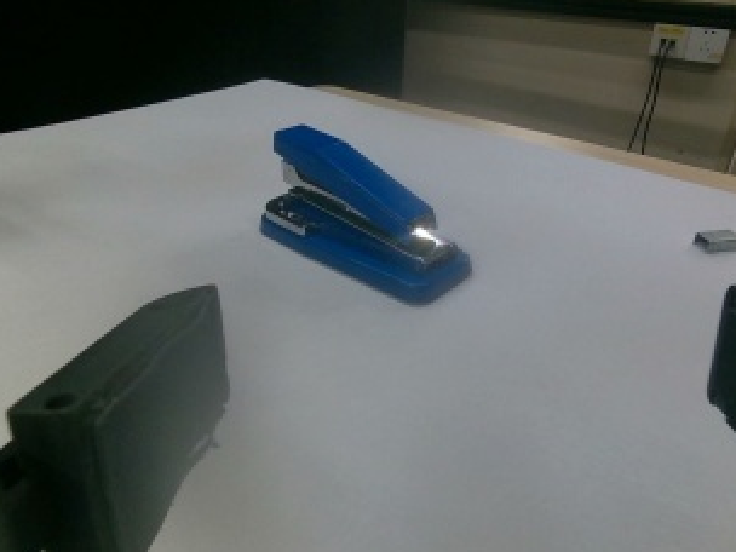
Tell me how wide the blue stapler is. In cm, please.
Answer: 6 centimeters wide.
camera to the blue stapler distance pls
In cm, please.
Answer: Roughly 30 centimeters.
